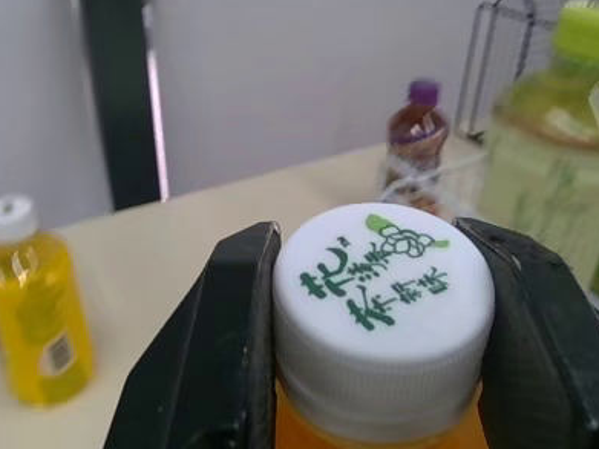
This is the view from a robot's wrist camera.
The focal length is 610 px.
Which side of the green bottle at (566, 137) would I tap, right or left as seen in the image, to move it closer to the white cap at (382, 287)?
right
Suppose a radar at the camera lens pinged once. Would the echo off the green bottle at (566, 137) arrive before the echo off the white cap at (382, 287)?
no
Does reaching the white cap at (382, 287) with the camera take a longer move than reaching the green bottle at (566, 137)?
no
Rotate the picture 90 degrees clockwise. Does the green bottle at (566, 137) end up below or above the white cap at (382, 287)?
below
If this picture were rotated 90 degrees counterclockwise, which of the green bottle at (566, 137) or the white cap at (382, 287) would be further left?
the green bottle
